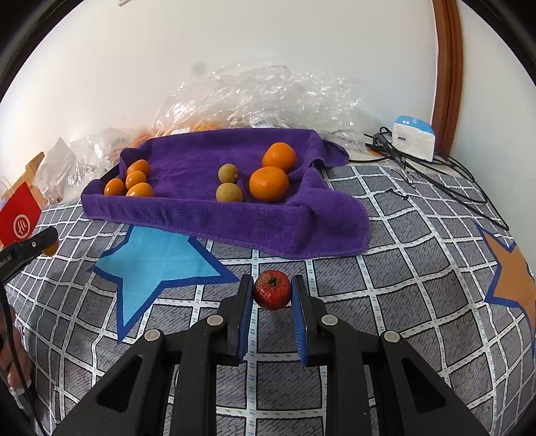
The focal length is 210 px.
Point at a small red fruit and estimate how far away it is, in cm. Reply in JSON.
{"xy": [272, 294], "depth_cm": 10.7}
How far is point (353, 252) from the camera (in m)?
0.16
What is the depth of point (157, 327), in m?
0.12
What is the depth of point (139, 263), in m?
0.17
